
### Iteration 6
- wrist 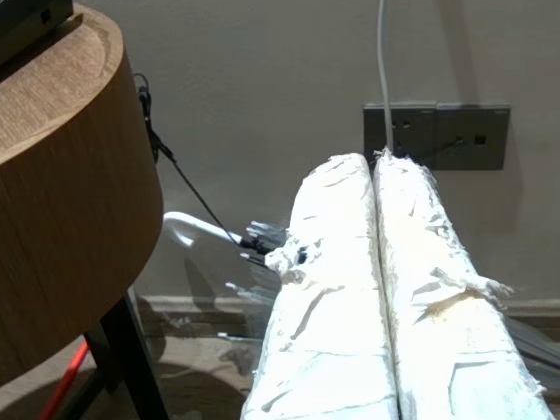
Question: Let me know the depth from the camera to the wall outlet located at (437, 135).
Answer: About 30.3 inches


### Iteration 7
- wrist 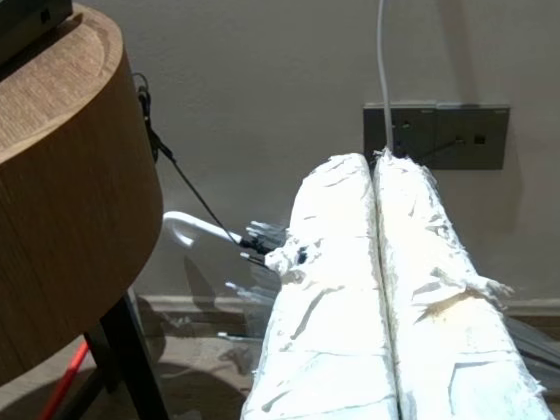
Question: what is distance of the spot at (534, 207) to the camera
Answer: About 32.3 inches

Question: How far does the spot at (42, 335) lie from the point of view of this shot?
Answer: About 17.5 inches

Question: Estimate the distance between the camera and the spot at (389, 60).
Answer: About 28.4 inches


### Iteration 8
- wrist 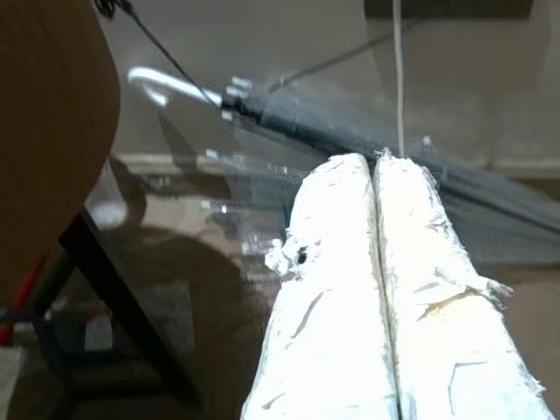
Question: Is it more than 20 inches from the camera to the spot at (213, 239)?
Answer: Yes

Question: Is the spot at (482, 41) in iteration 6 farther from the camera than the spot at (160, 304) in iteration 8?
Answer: No

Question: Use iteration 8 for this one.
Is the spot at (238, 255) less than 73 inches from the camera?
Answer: Yes


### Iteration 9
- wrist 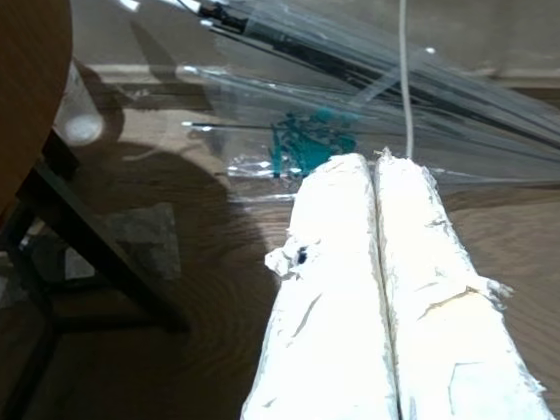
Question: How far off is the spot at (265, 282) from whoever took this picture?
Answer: About 30.6 inches

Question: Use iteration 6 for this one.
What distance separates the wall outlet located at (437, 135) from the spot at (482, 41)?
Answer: About 4.9 inches

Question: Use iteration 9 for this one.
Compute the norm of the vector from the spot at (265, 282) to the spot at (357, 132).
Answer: About 8.3 inches

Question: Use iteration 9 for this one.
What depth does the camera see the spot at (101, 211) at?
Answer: About 32.9 inches

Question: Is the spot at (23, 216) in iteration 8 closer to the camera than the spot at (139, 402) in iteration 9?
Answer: Yes

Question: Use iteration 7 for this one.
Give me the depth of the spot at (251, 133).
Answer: About 31.8 inches

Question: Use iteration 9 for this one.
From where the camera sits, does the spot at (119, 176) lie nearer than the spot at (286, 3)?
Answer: No

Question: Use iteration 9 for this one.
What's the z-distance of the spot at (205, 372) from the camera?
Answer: About 29.1 inches

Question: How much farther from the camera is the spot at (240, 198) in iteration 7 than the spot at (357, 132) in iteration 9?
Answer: 5.4 inches

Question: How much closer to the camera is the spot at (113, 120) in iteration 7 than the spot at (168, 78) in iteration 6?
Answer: 12.0 inches

